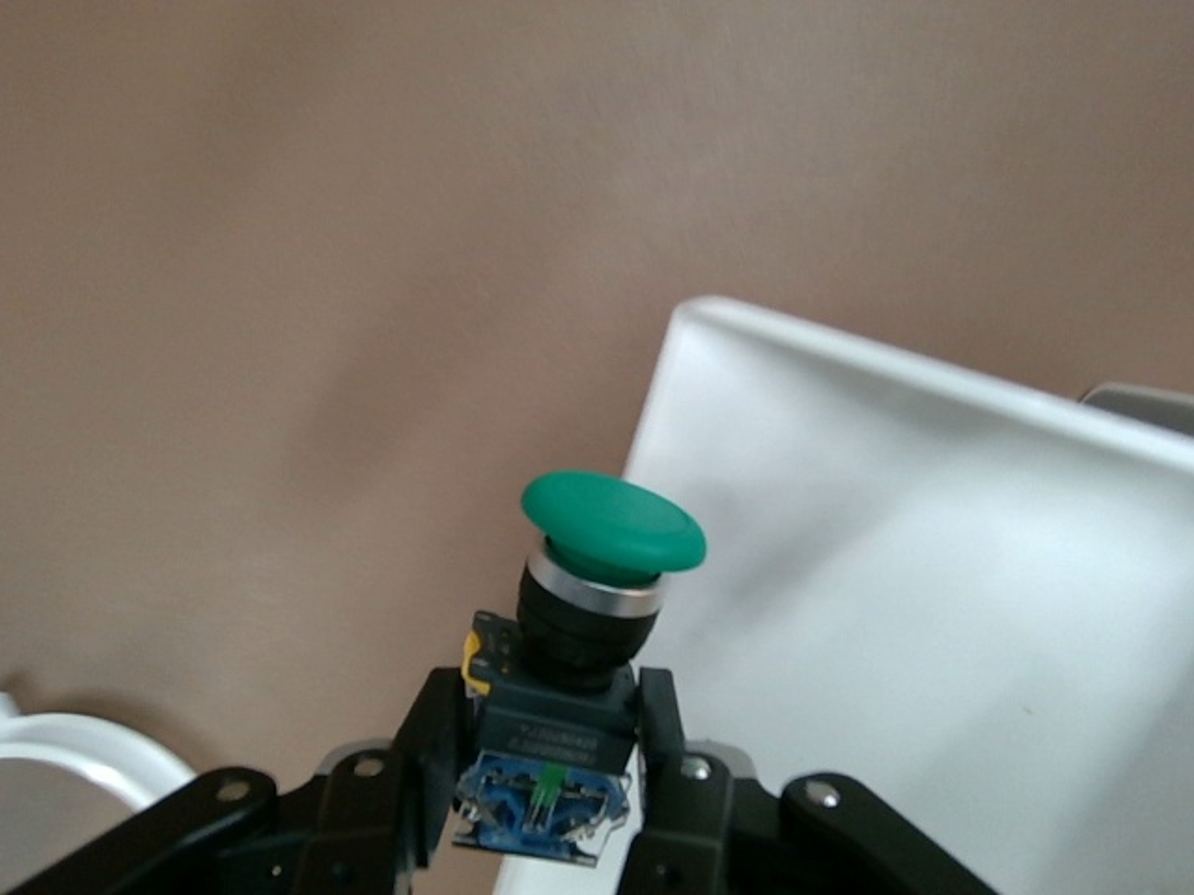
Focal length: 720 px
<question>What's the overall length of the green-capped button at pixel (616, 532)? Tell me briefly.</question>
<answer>The longest side of the green-capped button at pixel (616, 532) is approximately 3.7 centimetres.</answer>
